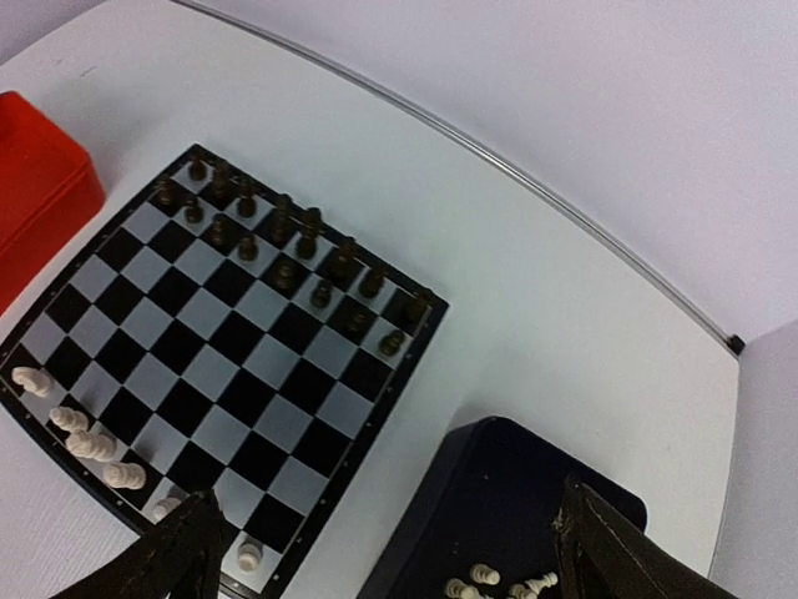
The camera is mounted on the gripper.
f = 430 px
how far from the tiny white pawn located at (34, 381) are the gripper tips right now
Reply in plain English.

The Euclidean distance from the gripper fingertips to the tiny white pawn located at (34, 381) is 10.7 inches.

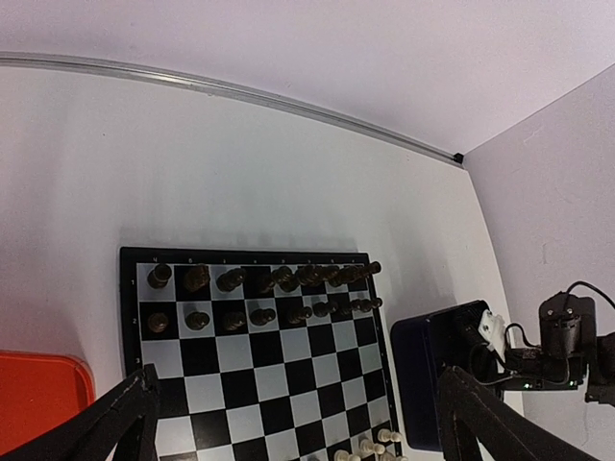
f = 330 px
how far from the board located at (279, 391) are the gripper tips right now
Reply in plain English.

The Euclidean distance from the gripper fingertips to the board located at (279, 391) is 8.1 inches.

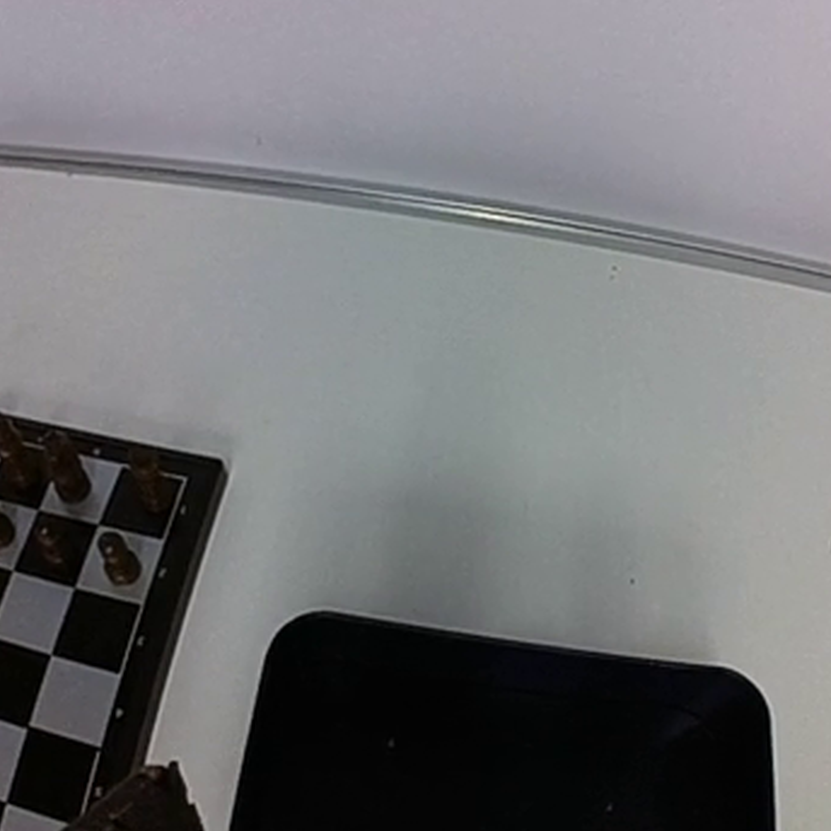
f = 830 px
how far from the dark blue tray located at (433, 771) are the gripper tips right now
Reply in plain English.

The Euclidean distance from the gripper fingertips to the dark blue tray located at (433, 771) is 9.2 inches.

